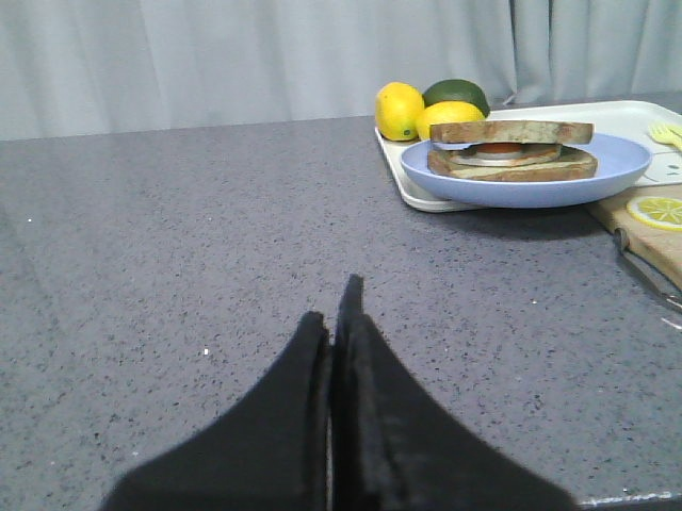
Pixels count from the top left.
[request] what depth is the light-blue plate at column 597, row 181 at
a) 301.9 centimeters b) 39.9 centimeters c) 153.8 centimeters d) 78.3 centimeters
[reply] b)
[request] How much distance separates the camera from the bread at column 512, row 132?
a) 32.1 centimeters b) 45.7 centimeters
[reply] b)
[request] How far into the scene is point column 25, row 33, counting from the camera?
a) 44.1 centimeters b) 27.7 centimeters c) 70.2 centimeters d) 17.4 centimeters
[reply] c)
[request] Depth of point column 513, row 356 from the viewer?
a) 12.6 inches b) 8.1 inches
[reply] a)
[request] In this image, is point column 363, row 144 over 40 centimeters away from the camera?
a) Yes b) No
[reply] a)
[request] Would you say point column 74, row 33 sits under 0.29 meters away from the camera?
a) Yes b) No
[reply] b)
